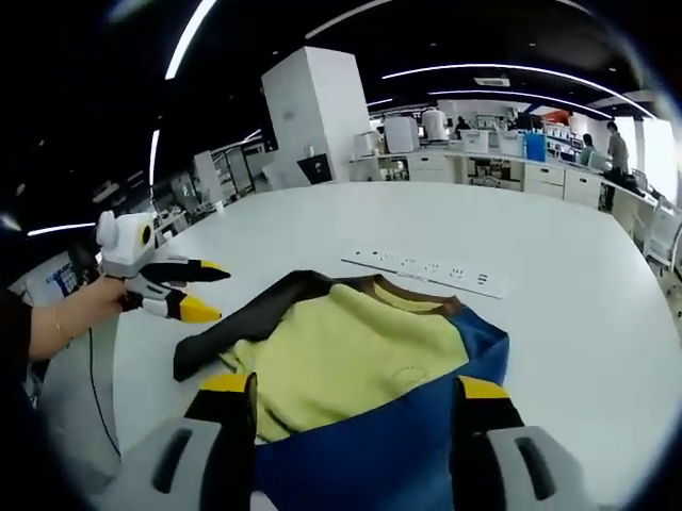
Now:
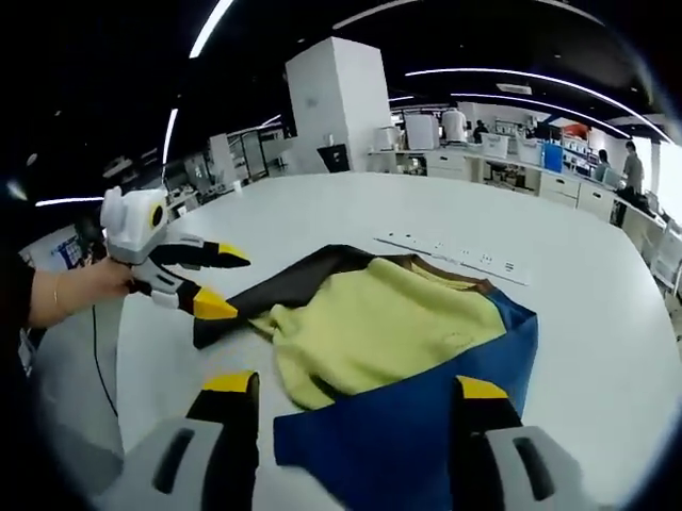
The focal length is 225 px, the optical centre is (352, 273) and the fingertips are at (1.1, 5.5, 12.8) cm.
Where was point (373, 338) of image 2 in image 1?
[329, 371]
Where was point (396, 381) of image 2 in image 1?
[346, 418]
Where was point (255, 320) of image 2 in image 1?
[223, 354]
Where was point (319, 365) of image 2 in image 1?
[272, 404]
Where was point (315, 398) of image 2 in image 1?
[274, 433]
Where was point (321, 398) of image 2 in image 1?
[279, 432]
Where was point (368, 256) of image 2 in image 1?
[329, 281]
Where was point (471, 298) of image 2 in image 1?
[432, 323]
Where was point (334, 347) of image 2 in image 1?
[289, 385]
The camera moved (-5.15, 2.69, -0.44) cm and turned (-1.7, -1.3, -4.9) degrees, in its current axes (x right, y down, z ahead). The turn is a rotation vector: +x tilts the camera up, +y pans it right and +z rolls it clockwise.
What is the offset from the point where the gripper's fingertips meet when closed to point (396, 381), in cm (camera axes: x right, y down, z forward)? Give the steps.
Match in image 1: (346, 418)
Lens distortion: too large to triangulate
Depth: about 17.2 cm
Right of the camera: about 3.8 cm
Down from the camera: about 9.2 cm
From the fingertips = (right, down, depth) - fingertips = (3.8, 9.2, 17.2) - (1.1, 5.5, 12.8) = (2.7, 3.7, 4.4) cm
Is that point where the fingertips would close? no
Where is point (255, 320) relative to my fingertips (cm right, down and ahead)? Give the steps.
Match in image 1: (223, 354)
Lens distortion: too large to triangulate
Depth: about 26.5 cm
Right of the camera: about -12.4 cm
Down from the camera: about 6.1 cm
From the fingertips = (right, down, depth) - fingertips = (-12.4, 6.1, 26.5) - (1.1, 5.5, 12.8) = (-13.5, 0.6, 13.7) cm
Is that point where the fingertips would close? no
